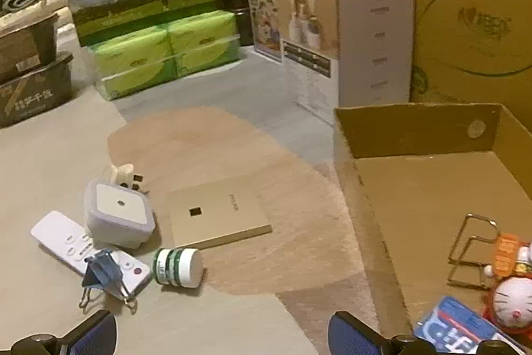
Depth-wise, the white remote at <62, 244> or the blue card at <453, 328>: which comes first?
blue card
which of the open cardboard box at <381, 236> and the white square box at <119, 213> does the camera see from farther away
white square box
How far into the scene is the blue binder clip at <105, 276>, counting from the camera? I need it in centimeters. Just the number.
30.5
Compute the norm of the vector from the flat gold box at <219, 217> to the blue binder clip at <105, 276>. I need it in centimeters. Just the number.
12.3
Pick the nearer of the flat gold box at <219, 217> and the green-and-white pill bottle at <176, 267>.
green-and-white pill bottle
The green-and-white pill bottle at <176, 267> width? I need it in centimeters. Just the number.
4.1
